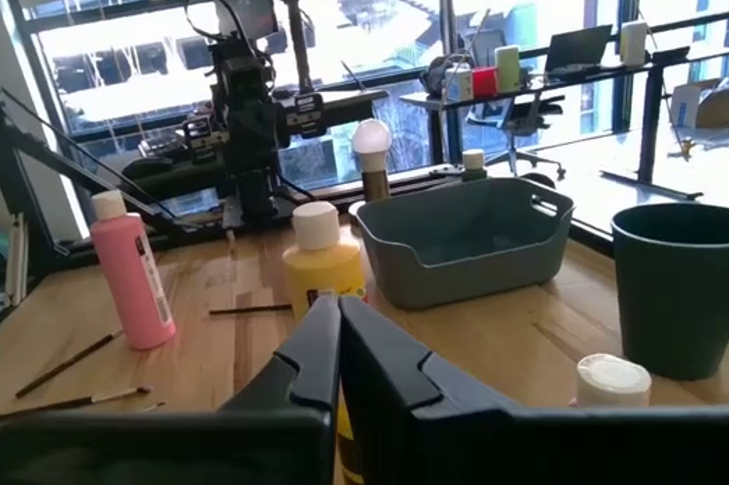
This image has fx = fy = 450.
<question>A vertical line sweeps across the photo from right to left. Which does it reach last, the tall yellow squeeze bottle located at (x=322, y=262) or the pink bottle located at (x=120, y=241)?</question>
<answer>The pink bottle</answer>
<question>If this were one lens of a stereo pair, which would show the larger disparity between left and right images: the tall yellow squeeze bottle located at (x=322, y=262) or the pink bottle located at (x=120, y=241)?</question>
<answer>The tall yellow squeeze bottle</answer>
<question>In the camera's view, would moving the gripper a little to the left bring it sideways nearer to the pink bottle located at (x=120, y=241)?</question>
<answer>Yes</answer>
